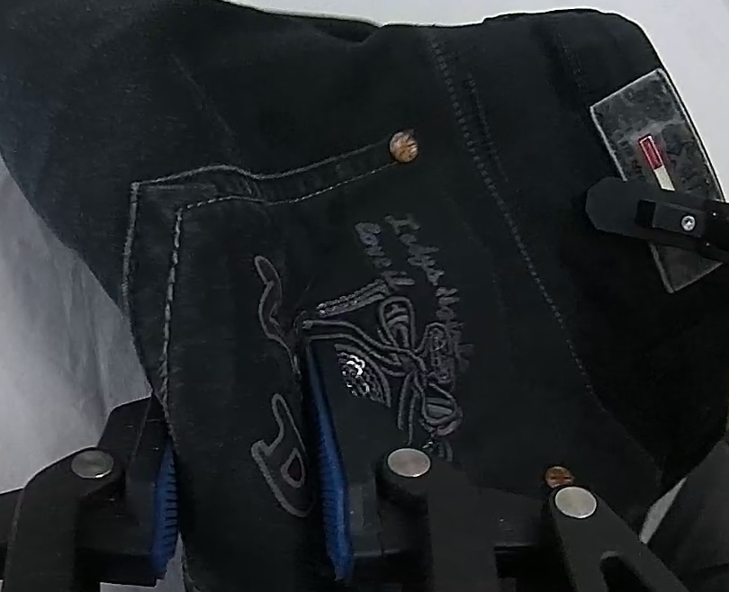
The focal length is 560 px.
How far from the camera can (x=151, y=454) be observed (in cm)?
8.9

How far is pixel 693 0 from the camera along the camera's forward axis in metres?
0.756

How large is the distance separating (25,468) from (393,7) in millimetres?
317

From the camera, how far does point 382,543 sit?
0.249 feet

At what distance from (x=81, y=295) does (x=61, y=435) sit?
50mm

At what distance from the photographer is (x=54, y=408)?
0.535ft

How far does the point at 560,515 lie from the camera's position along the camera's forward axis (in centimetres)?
7.9

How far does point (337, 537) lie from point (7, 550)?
46 millimetres

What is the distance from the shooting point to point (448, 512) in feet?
0.255

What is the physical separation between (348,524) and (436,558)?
15 mm

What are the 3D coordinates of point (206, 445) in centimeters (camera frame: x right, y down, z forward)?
(-2.8, 2.8, 9.8)

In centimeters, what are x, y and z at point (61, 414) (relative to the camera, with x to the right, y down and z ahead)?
(-9.7, 4.2, 16.4)

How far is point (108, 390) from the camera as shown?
6.81 inches

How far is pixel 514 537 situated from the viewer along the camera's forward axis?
0.079m

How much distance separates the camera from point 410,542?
7.6 centimetres

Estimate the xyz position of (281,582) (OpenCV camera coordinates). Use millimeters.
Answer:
(-13, 56, 98)

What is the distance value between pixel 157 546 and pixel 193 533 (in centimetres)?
2.5
